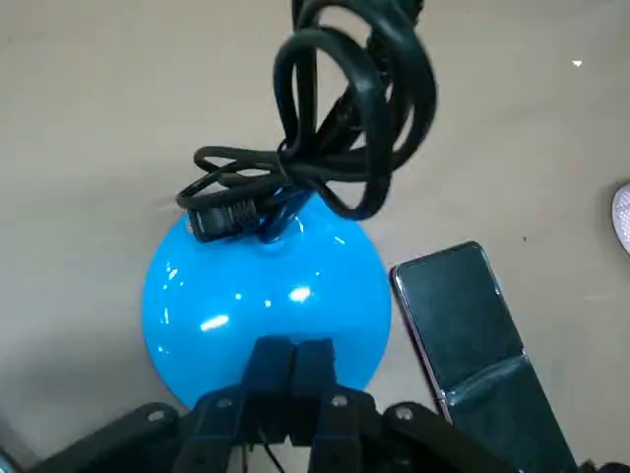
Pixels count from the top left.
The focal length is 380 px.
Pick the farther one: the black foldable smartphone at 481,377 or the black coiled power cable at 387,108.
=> black foldable smartphone
